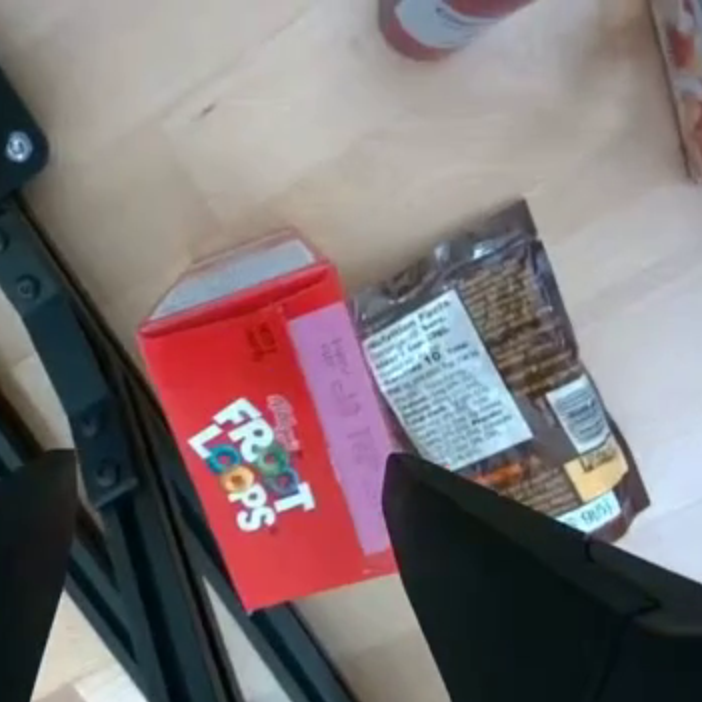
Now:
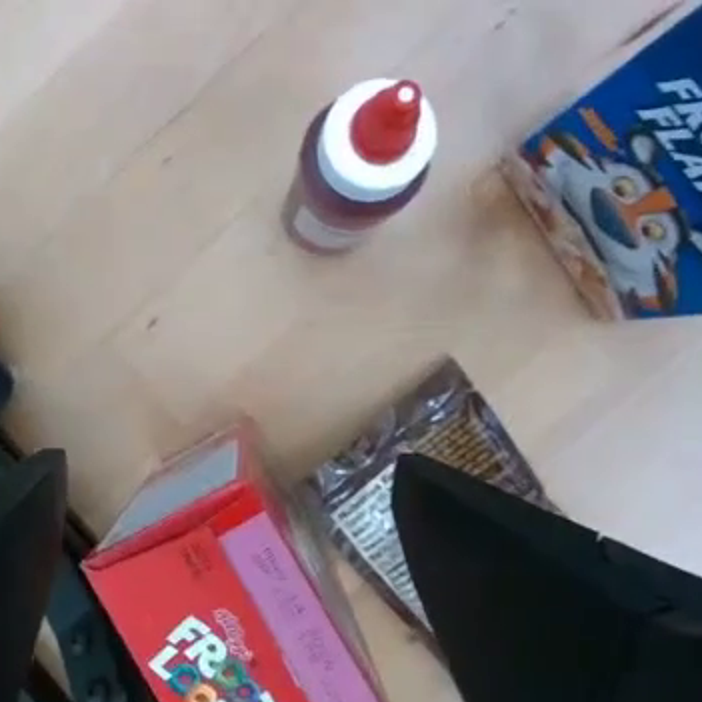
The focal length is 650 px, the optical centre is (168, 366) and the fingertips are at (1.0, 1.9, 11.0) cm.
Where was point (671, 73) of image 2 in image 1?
out of view
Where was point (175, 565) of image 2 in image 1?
[236, 342]
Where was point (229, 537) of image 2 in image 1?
[299, 322]
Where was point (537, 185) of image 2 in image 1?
[686, 5]
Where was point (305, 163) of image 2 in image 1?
out of view
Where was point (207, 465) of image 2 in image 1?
[264, 257]
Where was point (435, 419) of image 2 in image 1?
[488, 261]
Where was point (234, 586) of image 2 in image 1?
[295, 373]
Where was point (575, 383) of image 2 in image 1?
[644, 246]
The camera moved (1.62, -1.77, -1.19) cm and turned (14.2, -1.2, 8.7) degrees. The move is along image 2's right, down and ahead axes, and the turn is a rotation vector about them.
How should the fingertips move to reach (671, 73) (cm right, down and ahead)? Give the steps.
Same point in image 1: out of view, so can't triangulate
Depth by eye ≈ 15.0 cm
Right of the camera ≈ 11.8 cm
Down from the camera ≈ -6.9 cm
Offset = (right, down, depth) - fingertips = (11.8, -6.9, 15.0) - (1.0, 1.9, 11.0) = (10.8, -8.8, 4.0) cm
Between the fingers? no
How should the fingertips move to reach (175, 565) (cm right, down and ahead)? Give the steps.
Same point in image 1: (236, 342)
Lens distortion: small
Corrected for the turn = (236, 342) rotated by (-14.2, 1.2, -8.7) degrees = (259, 493)
Disparity in x = 259 - 175 = 84 px
Pixels from centre = 259 - 168 = 91 px
Depth = (focal length * move right - pixels from centre * move ahead) / disparity = (650 * 1.62 - 91 * (-1.19)) / 84 = (1053 - (-108.29)) / 84 = 1161.29 / 84 = 13.8 cm
Right of the camera = (x - centre x) * depth / focal length = (175 - 168) * 13.8 / 650 = 0.1 cm
Down from the camera = (y - centre y) * depth / focal length = (565 - 366) * 13.8 / 650 = 4.2 cm
Offset = (right, down, depth) - fingertips = (0.1, 4.2, 13.8) - (1.0, 1.9, 11.0) = (-0.9, 2.3, 2.8) cm
Between the fingers? no
